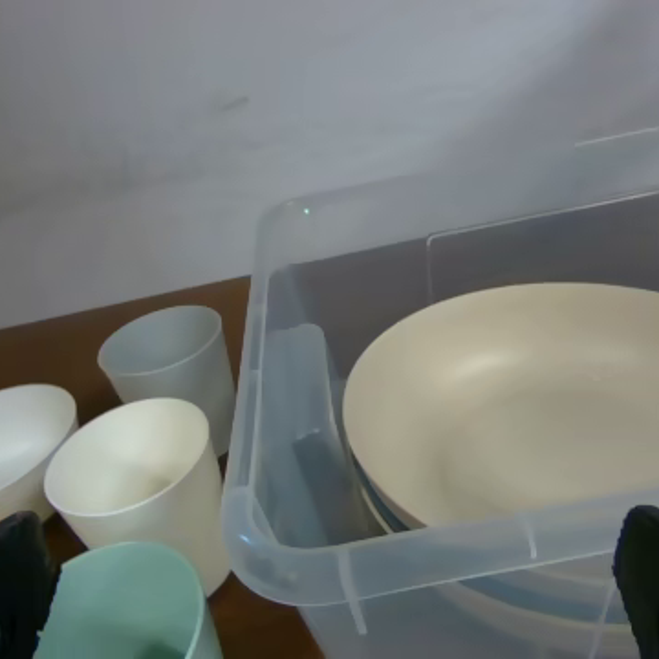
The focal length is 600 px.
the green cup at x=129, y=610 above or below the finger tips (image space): below
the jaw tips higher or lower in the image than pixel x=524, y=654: higher
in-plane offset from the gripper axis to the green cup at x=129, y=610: 8.3 centimetres to the left, 12.9 centimetres down
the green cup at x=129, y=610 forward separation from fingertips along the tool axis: 8.9 centimetres
